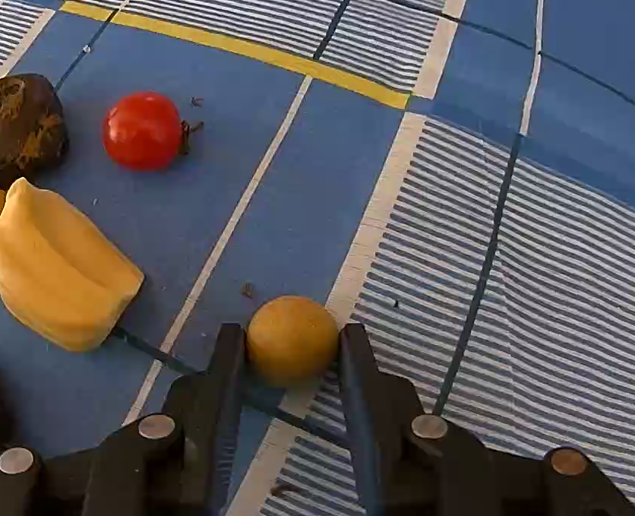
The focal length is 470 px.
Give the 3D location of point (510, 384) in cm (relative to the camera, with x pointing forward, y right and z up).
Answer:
(12.4, 5.6, -3.8)

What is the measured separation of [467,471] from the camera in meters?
0.070

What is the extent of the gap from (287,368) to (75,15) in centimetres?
18.0

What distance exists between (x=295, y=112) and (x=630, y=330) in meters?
0.136

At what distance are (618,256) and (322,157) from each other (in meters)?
0.108

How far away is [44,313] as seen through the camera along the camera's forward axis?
110mm

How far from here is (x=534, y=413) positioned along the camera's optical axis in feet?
0.399

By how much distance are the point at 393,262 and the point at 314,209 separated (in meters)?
0.029

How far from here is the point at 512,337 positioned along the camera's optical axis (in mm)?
129

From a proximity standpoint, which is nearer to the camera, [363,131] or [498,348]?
[498,348]

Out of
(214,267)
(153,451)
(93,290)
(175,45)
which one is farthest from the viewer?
(175,45)

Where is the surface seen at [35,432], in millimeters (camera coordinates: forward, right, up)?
(117, -85, -56)

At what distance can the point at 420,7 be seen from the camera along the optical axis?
6.65 inches

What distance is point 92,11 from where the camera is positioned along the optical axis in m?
0.171

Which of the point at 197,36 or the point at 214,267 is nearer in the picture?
the point at 214,267

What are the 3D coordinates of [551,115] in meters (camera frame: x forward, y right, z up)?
(0.153, 0.088, 0.051)

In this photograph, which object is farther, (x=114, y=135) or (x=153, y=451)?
(x=114, y=135)

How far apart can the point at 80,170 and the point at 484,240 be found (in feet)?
0.450

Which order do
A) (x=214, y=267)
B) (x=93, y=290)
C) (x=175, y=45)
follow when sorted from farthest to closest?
(x=175, y=45) → (x=214, y=267) → (x=93, y=290)

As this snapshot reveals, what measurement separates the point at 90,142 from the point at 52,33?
0.236ft

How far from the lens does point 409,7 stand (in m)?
0.170

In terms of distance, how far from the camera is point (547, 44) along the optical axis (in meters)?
0.164

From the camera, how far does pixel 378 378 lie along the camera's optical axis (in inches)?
3.84
